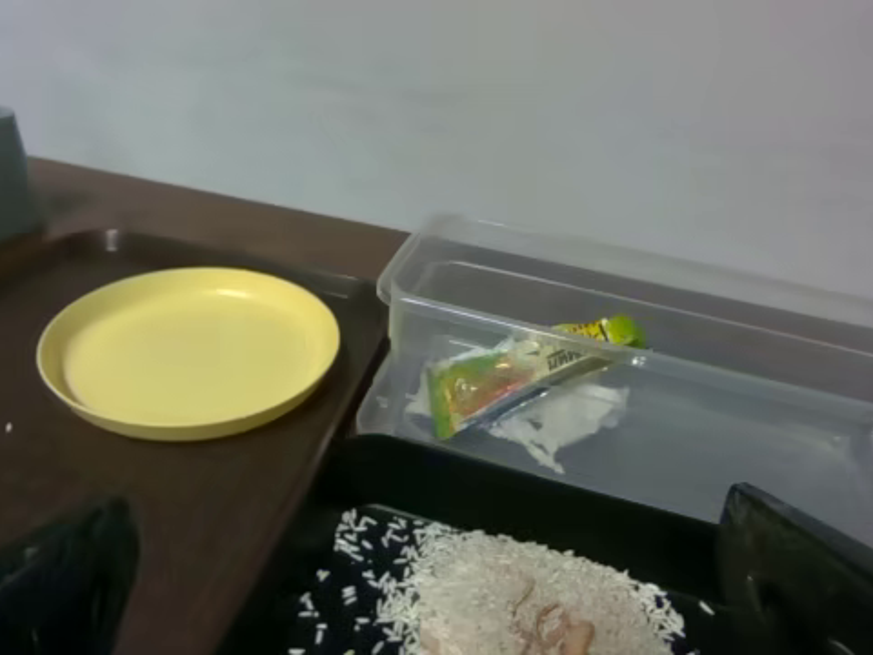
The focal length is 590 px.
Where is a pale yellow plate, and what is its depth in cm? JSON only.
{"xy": [188, 353], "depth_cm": 39.5}
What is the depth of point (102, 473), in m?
0.302
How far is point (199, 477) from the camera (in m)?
0.306
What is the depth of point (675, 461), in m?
0.343
